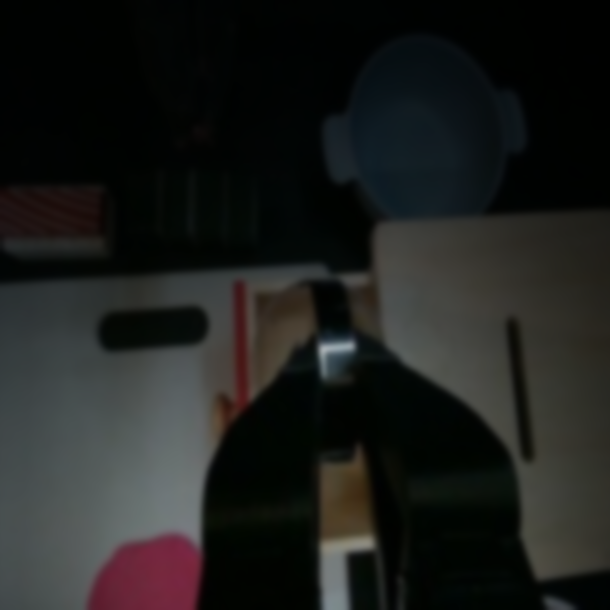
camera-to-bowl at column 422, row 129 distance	360 millimeters
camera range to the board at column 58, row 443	298 millimeters
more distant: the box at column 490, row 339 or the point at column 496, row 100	the point at column 496, row 100
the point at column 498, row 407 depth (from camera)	227 millimeters
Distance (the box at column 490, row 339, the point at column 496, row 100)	178 millimeters
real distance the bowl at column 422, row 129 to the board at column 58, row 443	348 millimeters
